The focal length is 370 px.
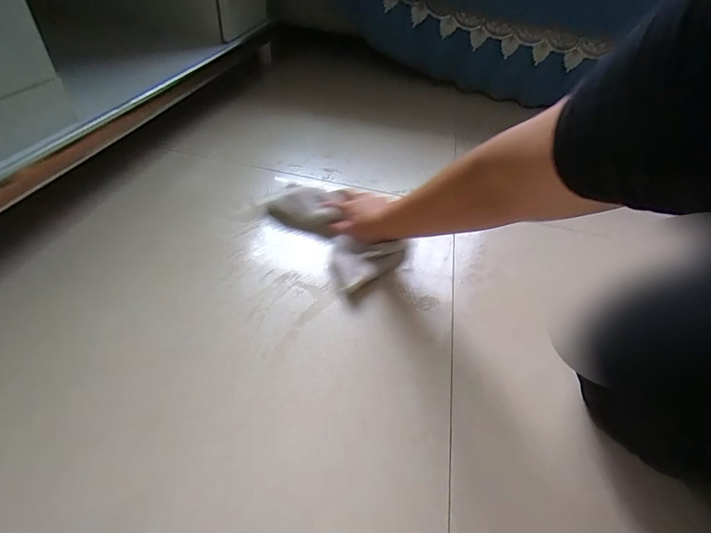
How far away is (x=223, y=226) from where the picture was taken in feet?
1.94

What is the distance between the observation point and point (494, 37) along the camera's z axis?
1.07 m

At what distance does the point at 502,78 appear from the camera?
110.2cm

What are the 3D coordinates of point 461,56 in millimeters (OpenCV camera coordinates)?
(320, -630, 1124)

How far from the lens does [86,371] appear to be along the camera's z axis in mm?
425

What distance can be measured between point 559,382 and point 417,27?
3.534 ft

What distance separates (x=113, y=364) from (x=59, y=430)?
0.252 feet

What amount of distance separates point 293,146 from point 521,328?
85.2 cm

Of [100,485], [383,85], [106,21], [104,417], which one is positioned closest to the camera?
[100,485]

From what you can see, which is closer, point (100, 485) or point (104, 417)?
point (100, 485)

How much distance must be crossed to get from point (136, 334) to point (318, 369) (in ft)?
0.75

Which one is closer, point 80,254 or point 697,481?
point 697,481

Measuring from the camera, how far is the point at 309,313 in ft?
1.62

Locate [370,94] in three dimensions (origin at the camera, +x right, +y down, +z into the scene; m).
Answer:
(0.050, -0.581, 1.262)

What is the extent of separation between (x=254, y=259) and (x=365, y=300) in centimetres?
17.7

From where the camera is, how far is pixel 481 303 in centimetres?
52.8

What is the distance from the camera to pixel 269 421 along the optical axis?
0.39 m

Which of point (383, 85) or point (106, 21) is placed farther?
point (383, 85)

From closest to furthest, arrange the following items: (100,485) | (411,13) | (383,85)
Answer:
1. (100,485)
2. (411,13)
3. (383,85)

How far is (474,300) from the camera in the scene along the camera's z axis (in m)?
0.54

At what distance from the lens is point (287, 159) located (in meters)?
1.12

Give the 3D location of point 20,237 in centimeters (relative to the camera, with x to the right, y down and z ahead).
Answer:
(-50.2, -4.4, 56.1)

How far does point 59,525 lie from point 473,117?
1231mm
